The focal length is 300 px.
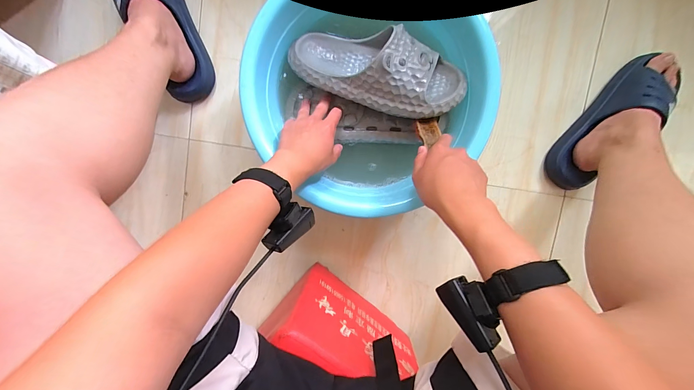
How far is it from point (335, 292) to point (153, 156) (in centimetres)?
47.9

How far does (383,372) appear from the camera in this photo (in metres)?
0.401

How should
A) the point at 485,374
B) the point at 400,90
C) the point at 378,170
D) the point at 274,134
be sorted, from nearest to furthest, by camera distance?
the point at 485,374
the point at 400,90
the point at 274,134
the point at 378,170

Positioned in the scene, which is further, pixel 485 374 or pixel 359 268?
pixel 359 268

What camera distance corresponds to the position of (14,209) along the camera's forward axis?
0.685 feet

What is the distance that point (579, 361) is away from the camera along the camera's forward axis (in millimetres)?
216

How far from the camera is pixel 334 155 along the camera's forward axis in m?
0.479

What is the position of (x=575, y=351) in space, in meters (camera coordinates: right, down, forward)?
(0.170, 0.116, 0.220)

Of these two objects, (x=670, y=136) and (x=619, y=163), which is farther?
(x=670, y=136)

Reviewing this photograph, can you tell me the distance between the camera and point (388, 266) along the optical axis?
25.65 inches

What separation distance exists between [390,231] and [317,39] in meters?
0.399

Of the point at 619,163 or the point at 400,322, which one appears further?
the point at 400,322

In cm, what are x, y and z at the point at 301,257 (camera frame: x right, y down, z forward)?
(-10.0, 13.7, 65.1)

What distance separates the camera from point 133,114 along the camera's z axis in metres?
0.366

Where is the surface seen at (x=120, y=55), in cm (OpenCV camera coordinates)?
(-31.4, -19.4, 41.0)

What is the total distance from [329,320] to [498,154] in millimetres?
472

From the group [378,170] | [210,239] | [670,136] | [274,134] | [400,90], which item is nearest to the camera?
[210,239]

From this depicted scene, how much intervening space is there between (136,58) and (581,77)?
0.803 metres

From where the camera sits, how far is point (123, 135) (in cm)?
33.7

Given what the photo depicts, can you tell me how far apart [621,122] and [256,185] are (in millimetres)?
633

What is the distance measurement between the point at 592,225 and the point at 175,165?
759mm

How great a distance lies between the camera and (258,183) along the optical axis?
0.332 m

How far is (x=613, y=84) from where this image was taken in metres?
0.583
